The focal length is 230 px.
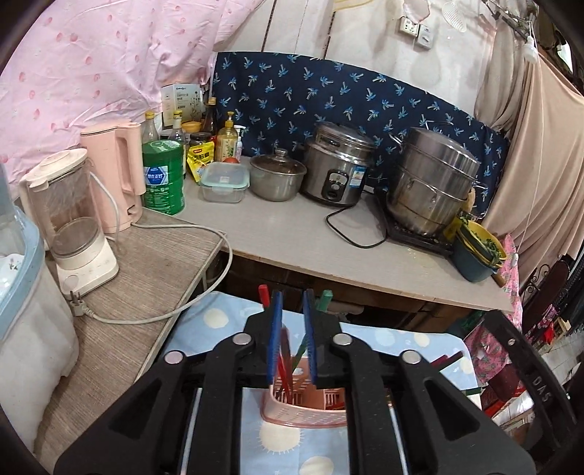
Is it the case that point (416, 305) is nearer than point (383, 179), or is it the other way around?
point (416, 305)

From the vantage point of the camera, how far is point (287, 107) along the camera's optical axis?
2.810ft

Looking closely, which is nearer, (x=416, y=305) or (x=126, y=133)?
(x=126, y=133)

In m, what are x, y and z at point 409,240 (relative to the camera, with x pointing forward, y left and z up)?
(0.672, -0.387, -0.011)

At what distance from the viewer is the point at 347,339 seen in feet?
0.237

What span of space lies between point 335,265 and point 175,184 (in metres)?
0.457

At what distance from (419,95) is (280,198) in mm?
745

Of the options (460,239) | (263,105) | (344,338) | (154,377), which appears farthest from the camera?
(263,105)

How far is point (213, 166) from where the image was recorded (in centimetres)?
70.1

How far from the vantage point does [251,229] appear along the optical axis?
583 mm

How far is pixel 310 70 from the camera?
73.3cm

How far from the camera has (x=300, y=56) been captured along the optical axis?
27.57 inches

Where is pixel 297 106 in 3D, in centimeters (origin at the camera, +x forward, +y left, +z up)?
(84.5, -2.1, 55.6)

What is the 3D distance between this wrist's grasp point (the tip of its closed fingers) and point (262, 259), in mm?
390

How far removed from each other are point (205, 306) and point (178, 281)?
0.268ft

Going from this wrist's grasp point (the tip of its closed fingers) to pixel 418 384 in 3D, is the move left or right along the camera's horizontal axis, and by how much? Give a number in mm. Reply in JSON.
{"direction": "right", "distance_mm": 36}

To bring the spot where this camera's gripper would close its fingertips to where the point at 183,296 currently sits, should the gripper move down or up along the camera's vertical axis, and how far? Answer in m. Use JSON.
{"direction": "down", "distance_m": 0.067}

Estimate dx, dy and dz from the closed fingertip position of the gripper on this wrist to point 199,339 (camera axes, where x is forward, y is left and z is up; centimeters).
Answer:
(21.9, 16.8, -14.9)

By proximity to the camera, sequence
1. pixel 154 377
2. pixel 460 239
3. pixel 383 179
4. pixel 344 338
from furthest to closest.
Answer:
pixel 383 179 → pixel 460 239 → pixel 344 338 → pixel 154 377

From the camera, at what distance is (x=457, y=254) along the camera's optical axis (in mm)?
641

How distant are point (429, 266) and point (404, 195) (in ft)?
0.803

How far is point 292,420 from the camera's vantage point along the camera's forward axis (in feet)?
0.779

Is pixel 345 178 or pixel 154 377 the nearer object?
pixel 154 377

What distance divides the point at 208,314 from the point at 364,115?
2.961ft

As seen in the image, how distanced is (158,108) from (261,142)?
51.5 cm

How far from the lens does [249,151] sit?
1026 mm

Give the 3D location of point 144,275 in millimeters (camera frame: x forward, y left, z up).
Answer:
(352, 279, -73)
